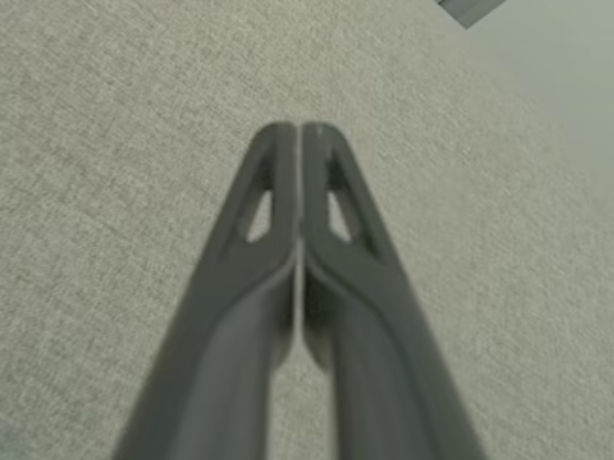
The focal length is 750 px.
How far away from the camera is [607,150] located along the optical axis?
0.867 meters

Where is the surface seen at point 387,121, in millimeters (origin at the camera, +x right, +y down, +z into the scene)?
(34, -46, 312)

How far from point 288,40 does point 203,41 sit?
4.8 centimetres

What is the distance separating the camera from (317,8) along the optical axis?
32.0 cm

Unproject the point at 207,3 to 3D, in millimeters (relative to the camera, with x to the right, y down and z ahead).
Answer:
(-37, -84, 267)

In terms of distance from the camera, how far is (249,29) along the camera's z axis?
0.277 meters

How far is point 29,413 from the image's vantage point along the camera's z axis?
0.168m

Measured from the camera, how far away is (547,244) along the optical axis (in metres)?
0.359

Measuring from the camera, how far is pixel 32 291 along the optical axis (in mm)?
177

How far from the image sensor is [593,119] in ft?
2.749

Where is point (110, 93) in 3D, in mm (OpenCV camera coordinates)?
(-59, -41, 217)

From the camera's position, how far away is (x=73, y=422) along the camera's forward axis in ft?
0.569

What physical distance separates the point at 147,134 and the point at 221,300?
0.508 ft

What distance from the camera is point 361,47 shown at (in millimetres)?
329
